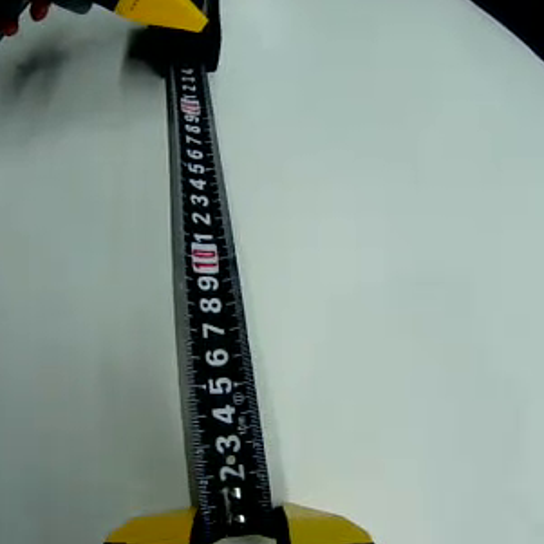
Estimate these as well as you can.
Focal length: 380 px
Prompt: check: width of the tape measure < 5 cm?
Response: Yes

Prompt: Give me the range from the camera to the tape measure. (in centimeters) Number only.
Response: 12.2

